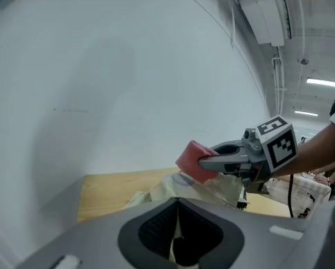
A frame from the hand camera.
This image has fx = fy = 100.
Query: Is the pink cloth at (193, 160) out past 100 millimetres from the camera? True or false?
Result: True.
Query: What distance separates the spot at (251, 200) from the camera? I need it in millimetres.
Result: 272 millimetres.
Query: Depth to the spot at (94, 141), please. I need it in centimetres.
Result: 37.0 centimetres.
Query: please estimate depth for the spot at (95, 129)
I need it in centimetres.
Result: 36.9 centimetres.
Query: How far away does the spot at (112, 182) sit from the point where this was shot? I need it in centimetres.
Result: 34.8 centimetres.
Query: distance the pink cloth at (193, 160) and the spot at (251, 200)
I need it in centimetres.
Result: 32.6 centimetres.
